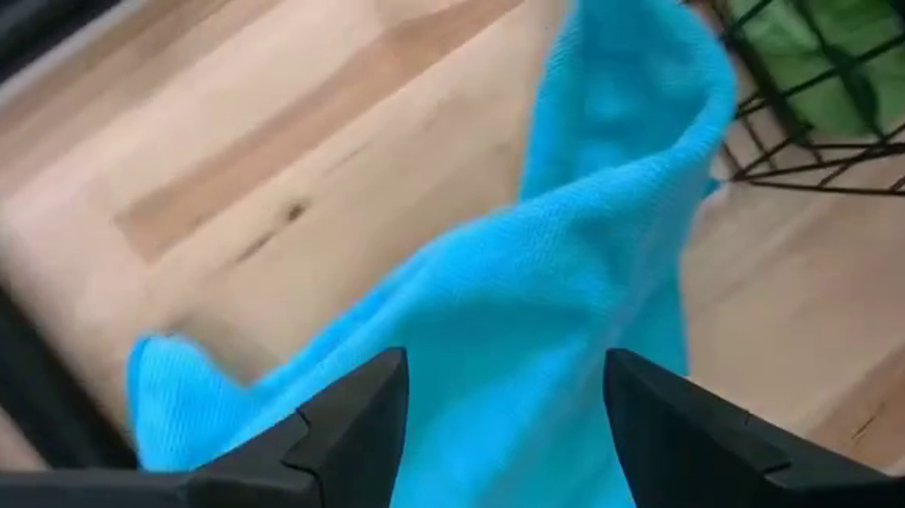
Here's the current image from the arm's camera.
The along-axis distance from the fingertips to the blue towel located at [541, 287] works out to 47 mm.
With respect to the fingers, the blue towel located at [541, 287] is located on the right.
